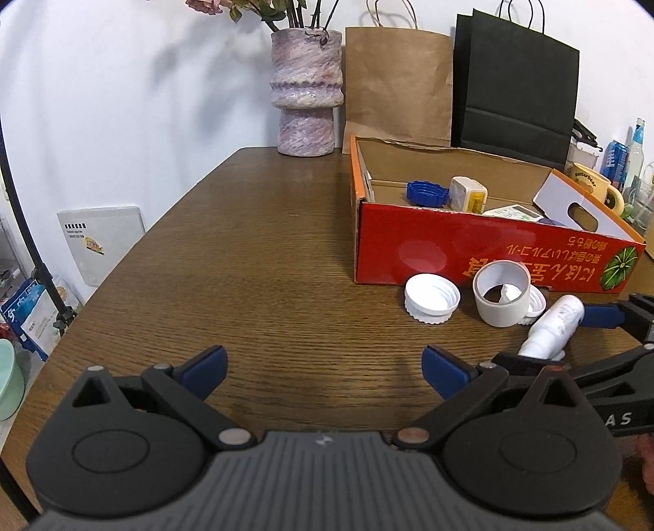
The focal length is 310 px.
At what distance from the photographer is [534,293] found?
205 millimetres

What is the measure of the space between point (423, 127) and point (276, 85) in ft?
0.896

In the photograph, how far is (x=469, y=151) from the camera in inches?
14.48

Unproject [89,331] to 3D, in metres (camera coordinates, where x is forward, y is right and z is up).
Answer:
(0.184, -0.185, -0.046)

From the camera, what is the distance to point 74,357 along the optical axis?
162 millimetres

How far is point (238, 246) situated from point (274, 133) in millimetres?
423

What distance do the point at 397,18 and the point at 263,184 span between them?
43.9cm

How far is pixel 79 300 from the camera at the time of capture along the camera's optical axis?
3.284ft

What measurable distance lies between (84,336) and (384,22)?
0.670 meters

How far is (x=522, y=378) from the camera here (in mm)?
85

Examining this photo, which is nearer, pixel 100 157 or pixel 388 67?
pixel 388 67

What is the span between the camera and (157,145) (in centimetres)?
62.5

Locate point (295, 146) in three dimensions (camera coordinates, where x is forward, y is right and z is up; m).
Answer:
(0.510, -0.052, 0.225)

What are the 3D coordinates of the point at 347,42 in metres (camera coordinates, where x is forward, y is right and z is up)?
(0.450, 0.042, 0.429)

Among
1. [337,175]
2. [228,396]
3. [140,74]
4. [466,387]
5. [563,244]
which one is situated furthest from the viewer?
[140,74]

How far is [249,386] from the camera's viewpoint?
6.39 inches

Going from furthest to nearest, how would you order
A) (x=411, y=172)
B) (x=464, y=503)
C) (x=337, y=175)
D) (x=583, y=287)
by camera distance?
1. (x=337, y=175)
2. (x=411, y=172)
3. (x=583, y=287)
4. (x=464, y=503)

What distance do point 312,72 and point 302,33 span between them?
0.072m

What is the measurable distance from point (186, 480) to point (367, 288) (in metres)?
0.202

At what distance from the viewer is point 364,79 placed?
0.479 m

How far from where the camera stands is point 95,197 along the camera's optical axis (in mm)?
716

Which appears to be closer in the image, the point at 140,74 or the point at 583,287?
the point at 583,287

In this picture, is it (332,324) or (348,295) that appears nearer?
(332,324)
